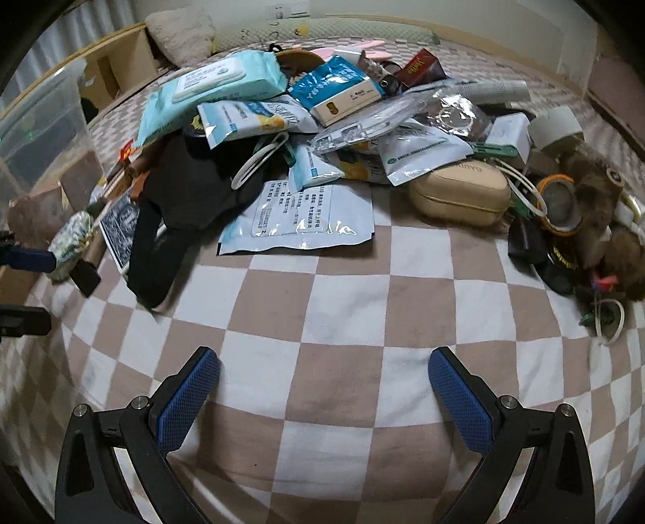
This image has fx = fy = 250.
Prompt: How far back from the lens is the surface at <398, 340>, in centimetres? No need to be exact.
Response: 11

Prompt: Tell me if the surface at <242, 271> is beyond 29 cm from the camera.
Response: No.

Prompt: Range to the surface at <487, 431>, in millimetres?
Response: 55

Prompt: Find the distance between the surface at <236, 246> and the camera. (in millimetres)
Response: 148

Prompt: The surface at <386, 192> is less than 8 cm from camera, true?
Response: No.

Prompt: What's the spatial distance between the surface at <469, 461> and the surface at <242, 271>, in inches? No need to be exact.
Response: 6

